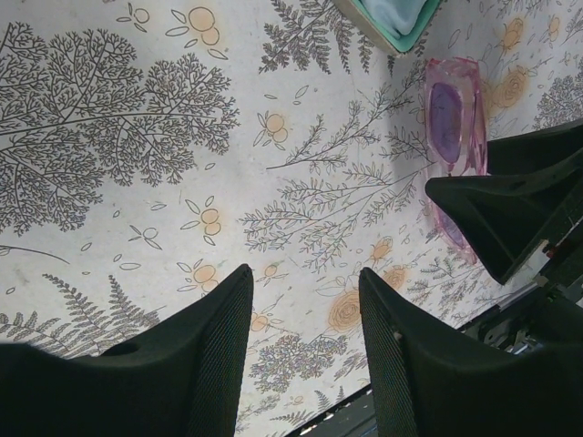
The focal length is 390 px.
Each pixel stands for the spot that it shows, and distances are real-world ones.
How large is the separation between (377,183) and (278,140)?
8.2cm

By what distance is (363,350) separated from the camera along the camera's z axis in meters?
0.337

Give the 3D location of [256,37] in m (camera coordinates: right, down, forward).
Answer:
(-0.016, -0.085, 0.186)

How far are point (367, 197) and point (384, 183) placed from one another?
0.051ft

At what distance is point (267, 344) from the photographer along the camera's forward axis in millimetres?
279

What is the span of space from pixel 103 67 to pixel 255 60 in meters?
0.067

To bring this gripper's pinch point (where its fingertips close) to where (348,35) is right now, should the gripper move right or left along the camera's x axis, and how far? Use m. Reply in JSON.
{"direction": "right", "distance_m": 0.024}

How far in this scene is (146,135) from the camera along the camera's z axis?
0.183 m

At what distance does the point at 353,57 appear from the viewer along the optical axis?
0.213m

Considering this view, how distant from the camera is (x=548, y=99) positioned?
0.307m

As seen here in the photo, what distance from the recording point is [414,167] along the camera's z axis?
0.271m

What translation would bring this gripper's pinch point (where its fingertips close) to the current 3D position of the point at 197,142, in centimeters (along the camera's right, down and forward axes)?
(-5.2, -5.8, 4.6)

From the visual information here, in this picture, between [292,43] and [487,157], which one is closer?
[292,43]

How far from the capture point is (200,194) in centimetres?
20.8

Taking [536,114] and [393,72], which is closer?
[393,72]

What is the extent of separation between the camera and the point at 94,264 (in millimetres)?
198

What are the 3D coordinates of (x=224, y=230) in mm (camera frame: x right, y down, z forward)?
(-38, 7, 224)

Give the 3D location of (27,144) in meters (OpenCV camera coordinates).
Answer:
(-0.107, -0.030, 0.164)

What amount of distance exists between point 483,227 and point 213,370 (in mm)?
195

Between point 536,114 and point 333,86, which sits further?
point 536,114

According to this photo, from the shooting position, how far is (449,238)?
323 millimetres

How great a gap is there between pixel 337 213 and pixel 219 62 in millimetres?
119

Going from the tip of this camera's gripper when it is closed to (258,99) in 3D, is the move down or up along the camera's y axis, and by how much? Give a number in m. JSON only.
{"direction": "up", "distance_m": 0.080}

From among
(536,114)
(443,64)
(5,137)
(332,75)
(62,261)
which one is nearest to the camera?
(5,137)

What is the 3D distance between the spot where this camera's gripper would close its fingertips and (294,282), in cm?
11.9

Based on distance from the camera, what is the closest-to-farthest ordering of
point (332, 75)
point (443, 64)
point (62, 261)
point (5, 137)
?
point (5, 137), point (62, 261), point (332, 75), point (443, 64)

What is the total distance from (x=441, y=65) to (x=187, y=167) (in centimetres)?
16.8
